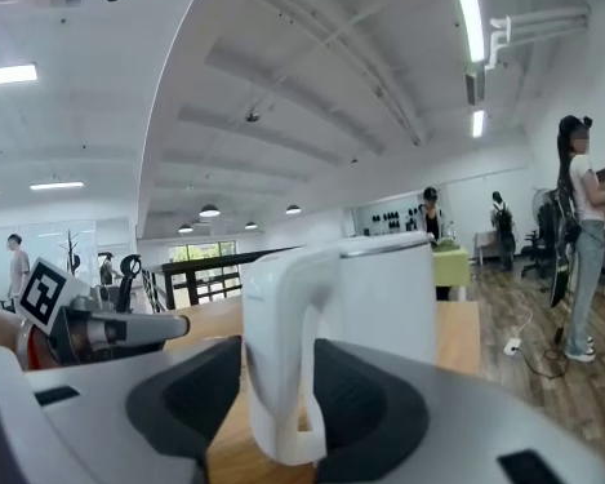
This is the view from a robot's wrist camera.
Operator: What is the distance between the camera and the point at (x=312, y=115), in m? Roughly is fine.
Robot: 3.95 m
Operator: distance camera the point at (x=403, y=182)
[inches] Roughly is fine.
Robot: 231 in
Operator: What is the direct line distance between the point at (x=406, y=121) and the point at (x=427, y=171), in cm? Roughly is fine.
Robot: 194 cm
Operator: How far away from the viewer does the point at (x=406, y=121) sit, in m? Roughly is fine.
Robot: 3.97 m
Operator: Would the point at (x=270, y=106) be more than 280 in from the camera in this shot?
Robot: No
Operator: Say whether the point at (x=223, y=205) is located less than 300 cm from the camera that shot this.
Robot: No
